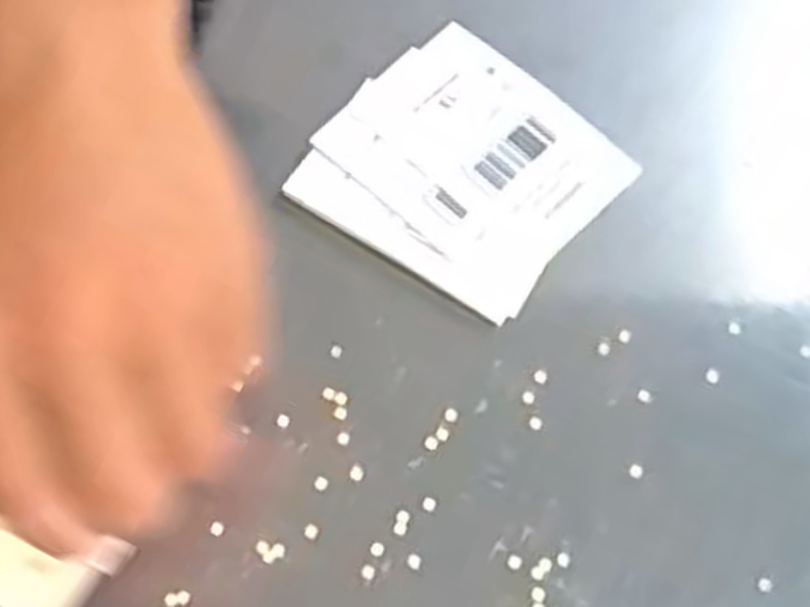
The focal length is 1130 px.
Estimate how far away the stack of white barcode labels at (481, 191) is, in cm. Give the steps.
Edge pixels: (354, 94), (557, 255)
True size ≈ 8.1 cm
Size in pixels = √((557 - 354)² + (255 - 94)²) = 259 px
Distance = focal length · true size / size in pixels = 1130 · 8.1 / 259 = 35.3 cm
